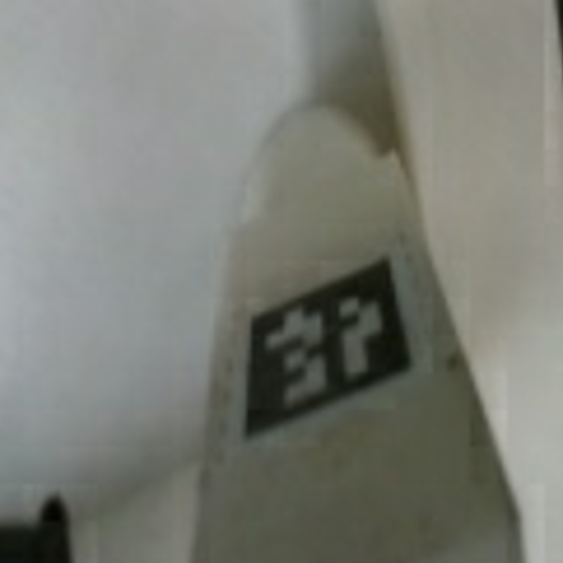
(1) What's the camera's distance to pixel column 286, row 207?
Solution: Around 128 mm.
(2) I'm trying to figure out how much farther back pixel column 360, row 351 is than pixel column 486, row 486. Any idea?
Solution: Around 21 mm.
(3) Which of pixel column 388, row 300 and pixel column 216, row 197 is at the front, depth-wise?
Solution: Pixel column 388, row 300.
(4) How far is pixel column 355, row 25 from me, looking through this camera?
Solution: Around 147 mm.
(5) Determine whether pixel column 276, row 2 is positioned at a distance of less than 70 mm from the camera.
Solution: No.
